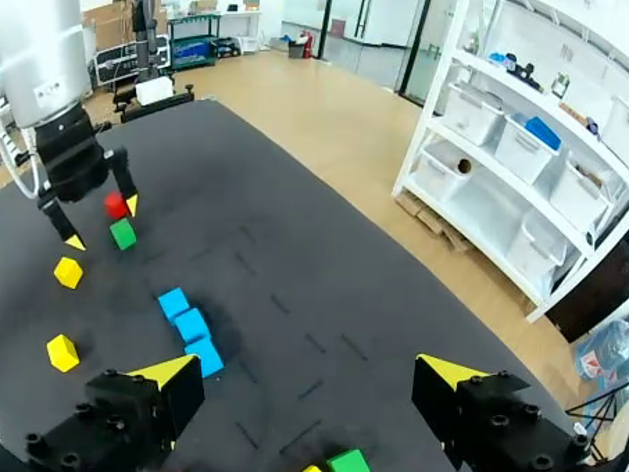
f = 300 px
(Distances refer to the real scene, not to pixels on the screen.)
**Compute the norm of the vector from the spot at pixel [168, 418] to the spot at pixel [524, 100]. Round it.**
184 cm.

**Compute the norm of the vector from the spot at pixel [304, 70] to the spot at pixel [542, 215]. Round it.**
300 cm.

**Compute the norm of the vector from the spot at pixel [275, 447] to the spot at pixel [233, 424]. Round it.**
5 cm.

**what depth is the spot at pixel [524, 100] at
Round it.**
119 cm.

